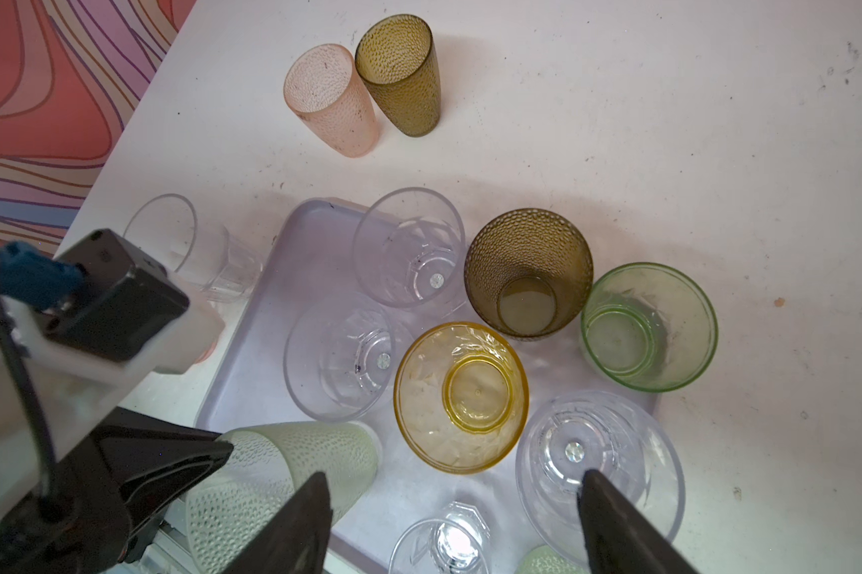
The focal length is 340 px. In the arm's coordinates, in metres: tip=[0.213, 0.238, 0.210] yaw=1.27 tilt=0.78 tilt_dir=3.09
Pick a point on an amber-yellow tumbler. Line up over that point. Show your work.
Amber-yellow tumbler: pixel (459, 399)
Where the gripper would land: (500, 433)
Gap right in the picture ≈ -0.034 m
Gap up in the picture ≈ 0.025 m
Picture right, in the arm's axes = (cos(yaw), sin(yaw)) = (cos(1.27), sin(1.27)) = (0.296, 0.955)
Picture up, in the arm's axes = (-sin(yaw), cos(yaw)) = (-0.955, 0.296)
Move = gap right × picture right + gap up × picture up = -0.034 × (0.296, 0.955) + 0.025 × (-0.955, 0.296) = (-0.034, -0.025) m
Target = tip + move = (0.213, 0.238) + (-0.034, -0.025) = (0.179, 0.213) m
Distance to move = √((-0.034)² + (-0.025)²) = 0.042 m
Lined up before the move (within 0.02 m)? 0.042 ≥ 0.02, so no
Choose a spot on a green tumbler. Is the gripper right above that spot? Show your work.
Green tumbler: pixel (647, 326)
Where the gripper would land: (500, 433)
Gap right in the picture ≈ 0.117 m
Gap up in the picture ≈ 0.075 m
Picture right, in the arm's axes = (cos(yaw), sin(yaw)) = (cos(1.27), sin(1.27)) = (0.296, 0.955)
Picture up, in the arm's axes = (-sin(yaw), cos(yaw)) = (-0.955, 0.296)
Move = gap right × picture right + gap up × picture up = 0.117 × (0.296, 0.955) + 0.075 × (-0.955, 0.296) = (-0.037, 0.134) m
Target = tip + move = (0.213, 0.238) + (-0.037, 0.134) = (0.176, 0.372) m
Distance to move = √((-0.037)² + 0.134²) = 0.139 m
Lined up (within 0.02 m)? 0.139 ≥ 0.02, so no
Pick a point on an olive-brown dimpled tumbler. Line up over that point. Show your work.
Olive-brown dimpled tumbler: pixel (527, 273)
Where the gripper would land: (500, 433)
Gap right in the picture ≈ 0.029 m
Gap up in the picture ≈ 0.123 m
Picture right, in the arm's axes = (cos(yaw), sin(yaw)) = (cos(1.27), sin(1.27)) = (0.296, 0.955)
Picture up, in the arm's axes = (-sin(yaw), cos(yaw)) = (-0.955, 0.296)
Move = gap right × picture right + gap up × picture up = 0.029 × (0.296, 0.955) + 0.123 × (-0.955, 0.296) = (-0.109, 0.064) m
Target = tip + move = (0.213, 0.238) + (-0.109, 0.064) = (0.104, 0.302) m
Distance to move = √((-0.109)² + 0.064²) = 0.126 m
Lined up before the move (within 0.02 m)? 0.126 ≥ 0.02, so no
